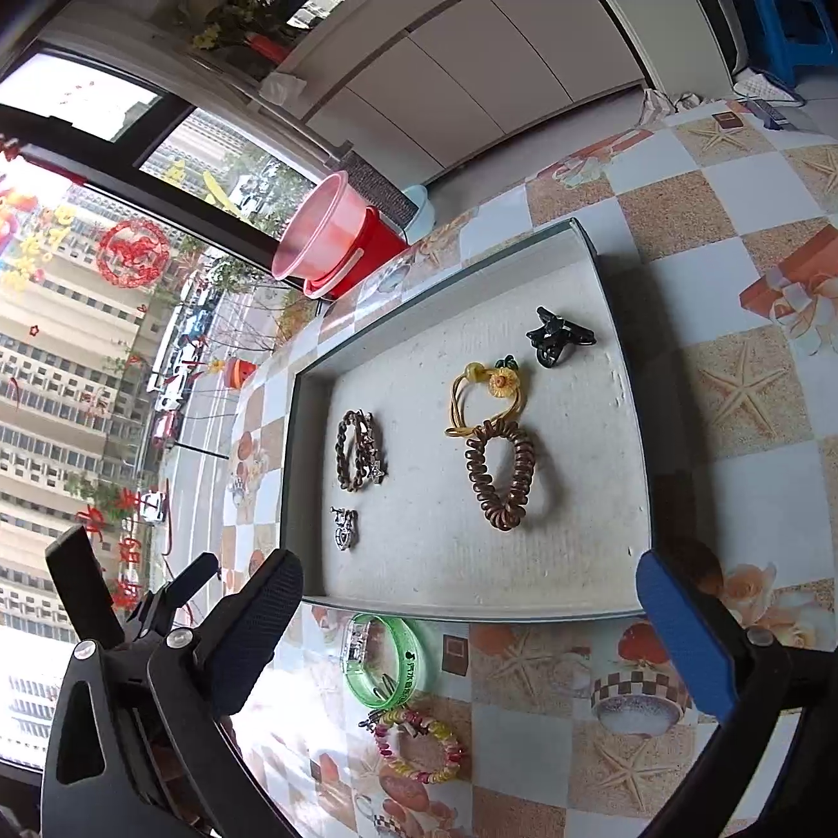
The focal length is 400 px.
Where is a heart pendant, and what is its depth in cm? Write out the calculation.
Position in the image: (343, 530)
Edge pixels: (343, 508), (343, 550)
Apparent size = 550 − 508 = 42 px
Physical size ≈ 3.3 cm
Depth = focal length × physical size ÷ apparent size = 400 × 3.3 ÷ 42 = 31.4 cm
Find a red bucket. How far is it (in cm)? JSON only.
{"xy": [343, 239], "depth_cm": 96.7}
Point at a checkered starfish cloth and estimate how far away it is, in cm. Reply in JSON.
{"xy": [802, 419], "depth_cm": 13.4}
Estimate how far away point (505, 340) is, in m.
0.25
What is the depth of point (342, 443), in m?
0.32
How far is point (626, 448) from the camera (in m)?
0.19
